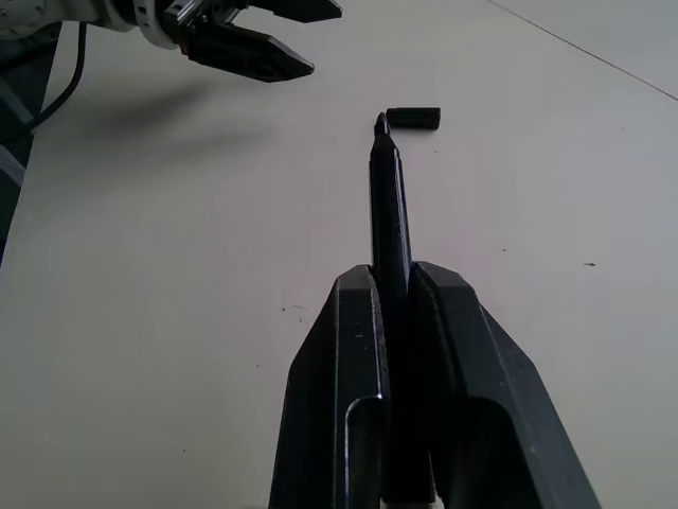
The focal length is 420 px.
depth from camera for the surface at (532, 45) about 29.3cm
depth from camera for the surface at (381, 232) about 9.4cm
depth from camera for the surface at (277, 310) about 17.9cm
